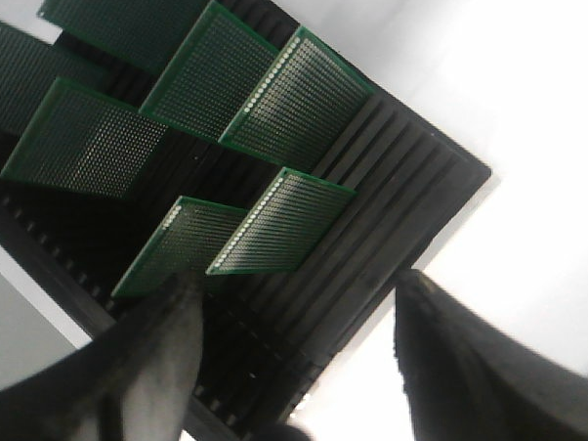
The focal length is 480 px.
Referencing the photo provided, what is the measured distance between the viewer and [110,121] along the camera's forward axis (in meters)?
0.256

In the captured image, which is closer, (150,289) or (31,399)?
(31,399)

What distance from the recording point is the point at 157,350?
3.57 inches

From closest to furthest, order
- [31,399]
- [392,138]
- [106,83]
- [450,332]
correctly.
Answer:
[31,399]
[450,332]
[392,138]
[106,83]

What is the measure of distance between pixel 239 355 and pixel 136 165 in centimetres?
12.7

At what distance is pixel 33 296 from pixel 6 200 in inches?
5.10

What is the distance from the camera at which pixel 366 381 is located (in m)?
0.296

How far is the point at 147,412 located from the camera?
88mm

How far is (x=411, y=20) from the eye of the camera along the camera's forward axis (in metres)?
0.284

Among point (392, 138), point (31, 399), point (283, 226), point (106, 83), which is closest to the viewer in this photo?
point (31, 399)

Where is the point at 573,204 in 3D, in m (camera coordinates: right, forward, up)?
(0.155, 0.268, 0.009)

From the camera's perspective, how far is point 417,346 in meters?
0.104

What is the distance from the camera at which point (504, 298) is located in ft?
0.910

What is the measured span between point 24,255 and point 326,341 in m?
0.163

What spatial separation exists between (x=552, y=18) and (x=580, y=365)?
0.194 m

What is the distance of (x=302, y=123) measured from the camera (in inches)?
9.33

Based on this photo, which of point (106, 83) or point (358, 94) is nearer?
point (358, 94)

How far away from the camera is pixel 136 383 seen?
82 millimetres

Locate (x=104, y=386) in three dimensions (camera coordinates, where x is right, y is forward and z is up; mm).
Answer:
(-28, 72, -24)

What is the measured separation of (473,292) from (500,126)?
97 millimetres

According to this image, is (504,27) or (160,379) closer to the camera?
(160,379)

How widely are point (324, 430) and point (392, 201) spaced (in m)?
0.149

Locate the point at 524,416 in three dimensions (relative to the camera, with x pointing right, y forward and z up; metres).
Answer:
(0.031, 0.067, -0.026)
